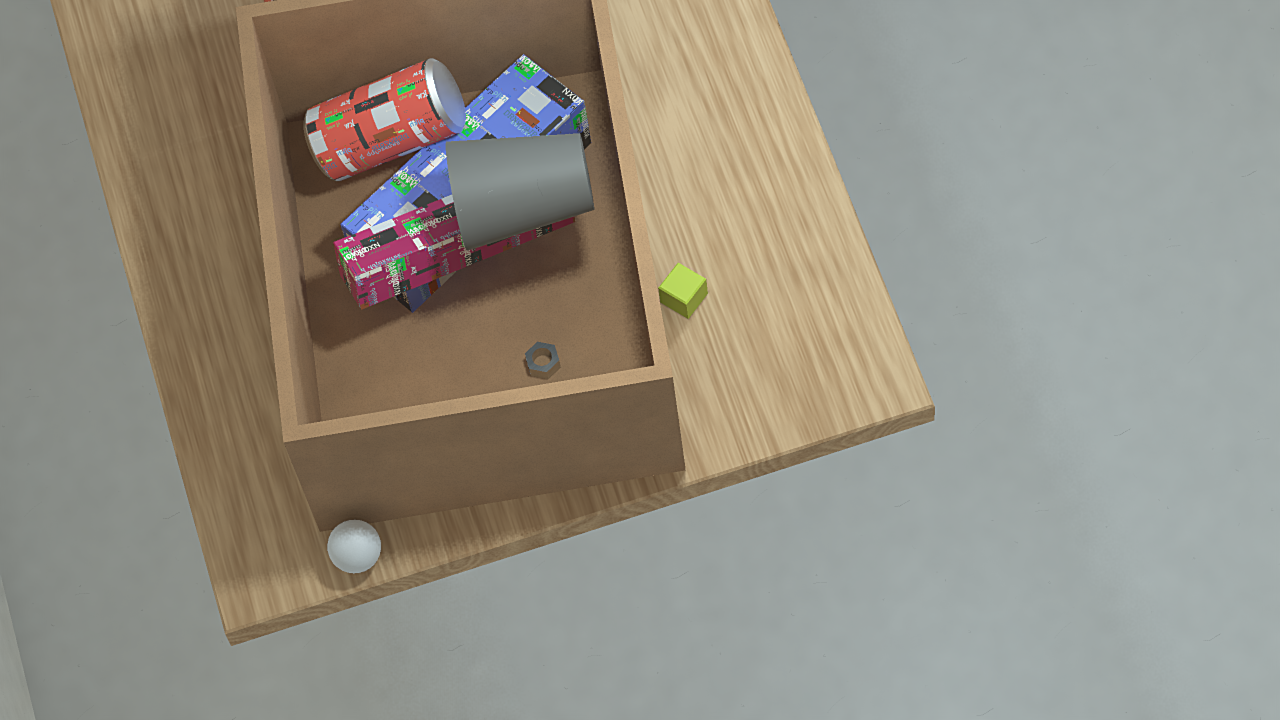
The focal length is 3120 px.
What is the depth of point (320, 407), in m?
2.565
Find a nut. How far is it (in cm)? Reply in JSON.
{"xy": [541, 351], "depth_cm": 256.6}
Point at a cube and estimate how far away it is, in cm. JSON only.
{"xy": [683, 290], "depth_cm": 256.1}
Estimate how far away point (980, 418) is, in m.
3.543
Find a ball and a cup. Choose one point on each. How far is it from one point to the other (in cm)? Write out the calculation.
Ball: at (354, 546), depth ≈ 246.5 cm
Cup: at (516, 184), depth ≈ 243.3 cm
Gap in the image plane ≈ 31.3 cm
Depth gap = 246.5 - 243.3 = 3.2 cm
Total distance = sqrt(gap in the image plane^2 + depth gap^2) = sqrt(31.3^2 + 3.2^2) = 31.5 cm
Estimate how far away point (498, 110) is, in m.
2.600
